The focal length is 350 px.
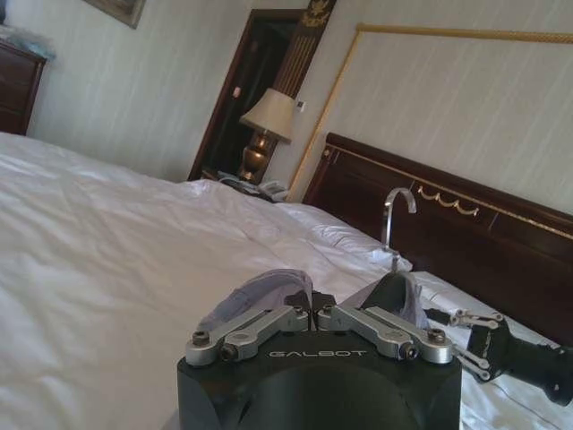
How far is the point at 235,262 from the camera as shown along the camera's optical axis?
104.0cm

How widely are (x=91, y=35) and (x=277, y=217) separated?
2509 millimetres

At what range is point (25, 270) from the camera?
58.6 centimetres

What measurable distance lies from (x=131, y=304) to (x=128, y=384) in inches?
7.40

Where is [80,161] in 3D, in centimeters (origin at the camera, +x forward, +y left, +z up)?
(135.9, 80.7, 22.4)

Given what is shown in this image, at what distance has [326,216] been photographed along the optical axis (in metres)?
2.25

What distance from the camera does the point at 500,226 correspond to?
1726mm

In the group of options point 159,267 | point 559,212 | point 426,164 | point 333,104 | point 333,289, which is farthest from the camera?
point 333,104

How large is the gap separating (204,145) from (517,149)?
2966 millimetres

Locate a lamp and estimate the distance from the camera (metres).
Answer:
(265, 121), 2.636 metres

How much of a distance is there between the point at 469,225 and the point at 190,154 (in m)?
3.00

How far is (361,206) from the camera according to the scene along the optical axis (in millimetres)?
2301

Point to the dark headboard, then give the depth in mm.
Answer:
(466, 233), 1829 mm

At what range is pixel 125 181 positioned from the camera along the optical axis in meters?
1.39

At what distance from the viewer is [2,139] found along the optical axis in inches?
48.07

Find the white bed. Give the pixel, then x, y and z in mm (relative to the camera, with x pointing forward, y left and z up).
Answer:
[98,242], at (794, 428, -51)

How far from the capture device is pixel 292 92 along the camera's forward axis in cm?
297.4

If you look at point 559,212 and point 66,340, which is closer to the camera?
point 66,340

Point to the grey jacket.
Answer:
(260, 295)

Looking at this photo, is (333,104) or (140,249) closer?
(140,249)

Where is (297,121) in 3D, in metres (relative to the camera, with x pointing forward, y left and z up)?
(2.895, -0.079, 0.805)
